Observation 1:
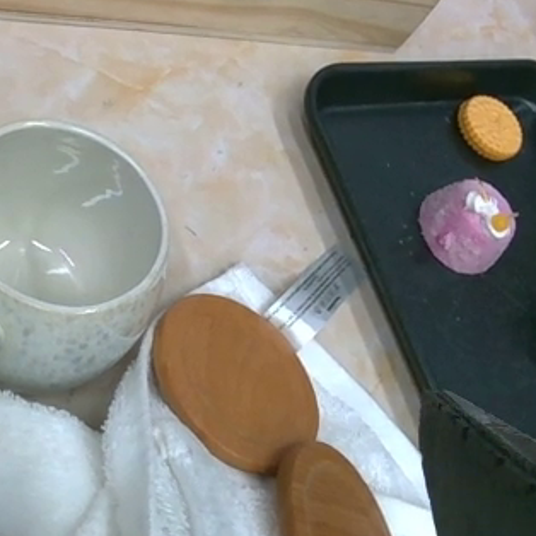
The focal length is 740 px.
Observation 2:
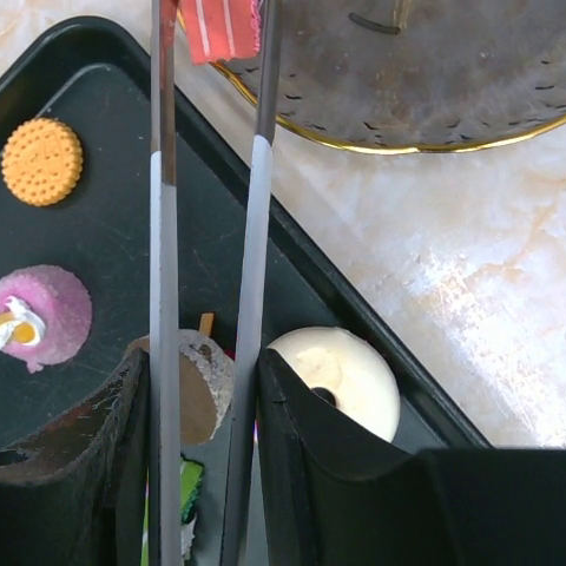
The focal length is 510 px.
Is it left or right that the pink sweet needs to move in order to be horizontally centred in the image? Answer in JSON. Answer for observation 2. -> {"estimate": "right"}
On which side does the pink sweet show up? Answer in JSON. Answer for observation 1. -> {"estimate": "right"}
